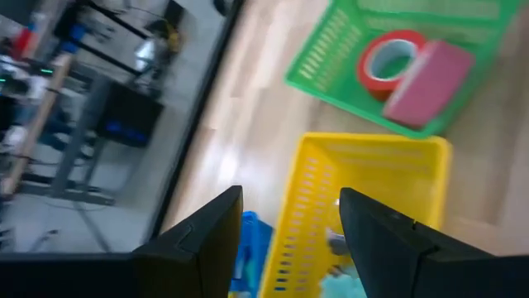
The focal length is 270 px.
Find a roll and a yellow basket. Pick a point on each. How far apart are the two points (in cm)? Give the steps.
Roll: at (399, 44), depth ≈ 23.9 cm
Yellow basket: at (392, 165), depth ≈ 22.3 cm
Difference across the image ≈ 10.9 cm
Depth difference = 23.9 - 22.3 = 1.6 cm
Total distance = sqrt(difference across the image^2 + depth difference^2) = sqrt(10.9^2 + 1.6^2) = 11.0 cm
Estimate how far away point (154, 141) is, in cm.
239.1
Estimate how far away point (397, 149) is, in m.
0.195
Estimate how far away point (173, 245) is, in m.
0.062
